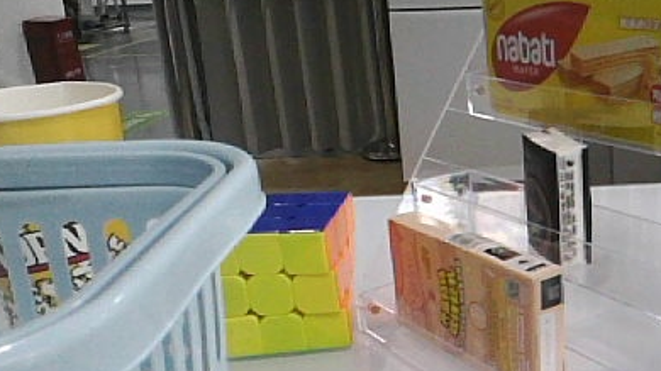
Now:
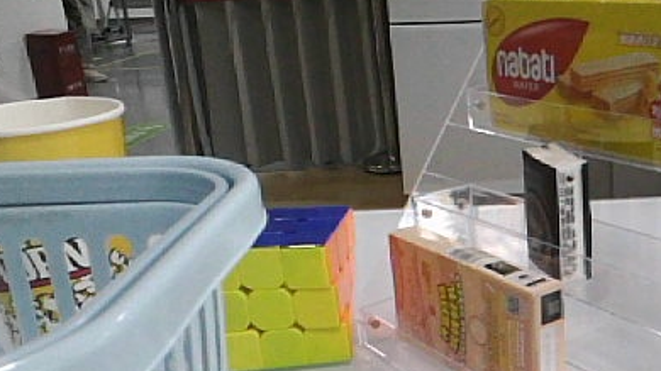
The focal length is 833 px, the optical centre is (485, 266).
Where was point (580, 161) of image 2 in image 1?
[580, 146]
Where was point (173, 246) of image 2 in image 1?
[171, 229]
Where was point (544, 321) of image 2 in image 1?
[544, 306]
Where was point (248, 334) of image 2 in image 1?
[247, 319]
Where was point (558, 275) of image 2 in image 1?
[558, 260]
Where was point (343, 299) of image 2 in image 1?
[342, 284]
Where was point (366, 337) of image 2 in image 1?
[366, 323]
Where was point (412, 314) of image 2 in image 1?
[412, 299]
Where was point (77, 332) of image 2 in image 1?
[74, 314]
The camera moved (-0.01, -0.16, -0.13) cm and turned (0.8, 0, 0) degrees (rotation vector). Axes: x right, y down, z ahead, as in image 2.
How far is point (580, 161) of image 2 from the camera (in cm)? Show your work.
Match in image 1: (580, 146)
Lens distortion: small
Corrected for the turn = (580, 146) rotated by (-0.8, 0, 0) degrees = (580, 158)
Disparity in y = 158 − 161 = -3 px, too small to triangulate
Depth ≈ 48.9 cm
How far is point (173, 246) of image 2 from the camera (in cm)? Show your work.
Match in image 1: (171, 229)
Lens distortion: small
Corrected for the turn = (171, 229) rotated by (-0.8, 0, 0) degrees = (171, 241)
Disparity in y = 241 − 246 = -5 px, too small to triangulate
Depth ≈ 26.8 cm
